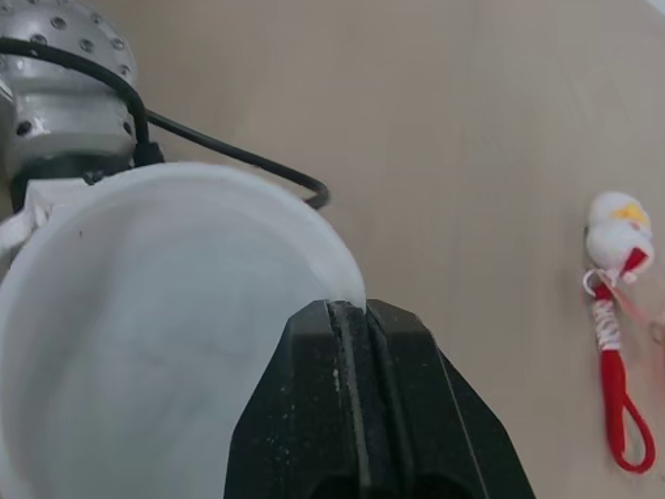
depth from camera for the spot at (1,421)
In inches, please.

3.3 inches

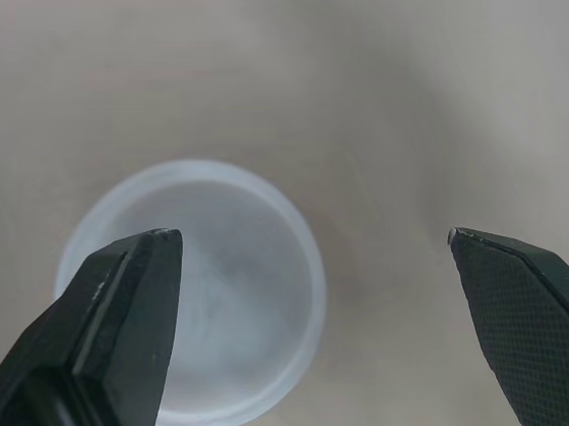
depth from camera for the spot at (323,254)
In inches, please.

4.1 inches

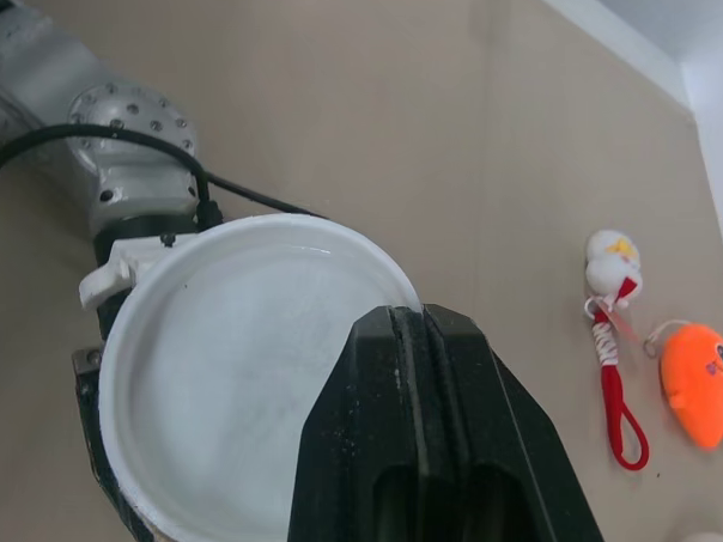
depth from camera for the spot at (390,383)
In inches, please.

2.6 inches

